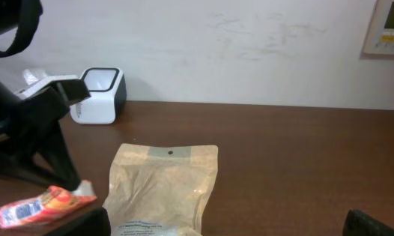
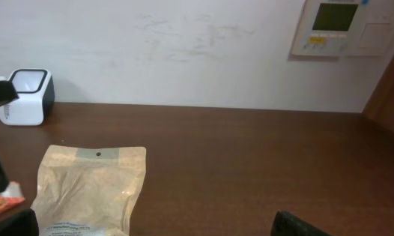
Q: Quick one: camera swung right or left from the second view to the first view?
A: left
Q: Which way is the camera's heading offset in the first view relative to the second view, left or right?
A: left
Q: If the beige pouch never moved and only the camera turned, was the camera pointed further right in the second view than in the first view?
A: yes
